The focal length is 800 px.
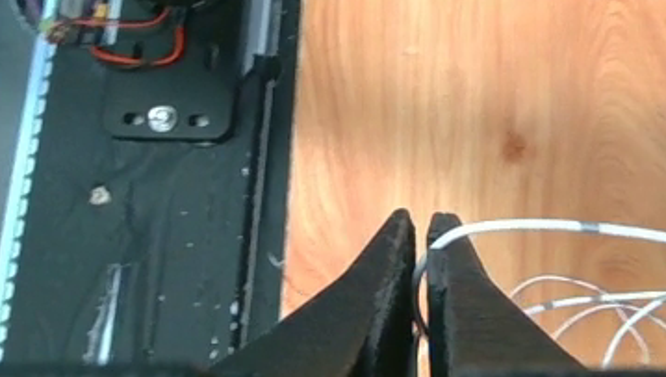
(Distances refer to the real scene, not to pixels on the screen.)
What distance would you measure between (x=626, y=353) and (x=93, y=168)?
0.942 feet

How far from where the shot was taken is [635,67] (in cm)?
39.2

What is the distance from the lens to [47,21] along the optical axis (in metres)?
0.461

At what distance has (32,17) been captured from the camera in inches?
18.47

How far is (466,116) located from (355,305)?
0.320 metres

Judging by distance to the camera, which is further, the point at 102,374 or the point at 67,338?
the point at 67,338

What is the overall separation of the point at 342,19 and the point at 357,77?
3.4cm

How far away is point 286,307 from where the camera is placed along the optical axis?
1.347 feet

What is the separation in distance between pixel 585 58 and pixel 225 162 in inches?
7.70

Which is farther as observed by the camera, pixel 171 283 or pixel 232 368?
pixel 171 283

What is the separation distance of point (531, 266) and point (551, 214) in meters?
0.028

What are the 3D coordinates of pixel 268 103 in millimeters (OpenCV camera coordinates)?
(-33, -46, 434)

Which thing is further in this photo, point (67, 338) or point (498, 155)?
point (67, 338)

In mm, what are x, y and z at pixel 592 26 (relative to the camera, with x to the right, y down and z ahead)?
(137, -85, 401)

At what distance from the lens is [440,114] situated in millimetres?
411

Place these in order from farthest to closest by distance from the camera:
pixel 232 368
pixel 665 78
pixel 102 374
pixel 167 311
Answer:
1. pixel 167 311
2. pixel 665 78
3. pixel 232 368
4. pixel 102 374

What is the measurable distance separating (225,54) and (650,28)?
0.738ft

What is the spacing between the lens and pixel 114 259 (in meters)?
0.432

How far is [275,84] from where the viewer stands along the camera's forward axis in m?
0.435

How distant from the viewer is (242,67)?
436mm

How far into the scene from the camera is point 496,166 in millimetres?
400

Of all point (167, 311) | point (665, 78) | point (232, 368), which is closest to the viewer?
point (232, 368)

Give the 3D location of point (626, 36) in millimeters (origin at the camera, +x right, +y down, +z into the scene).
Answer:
(153, -79, 396)
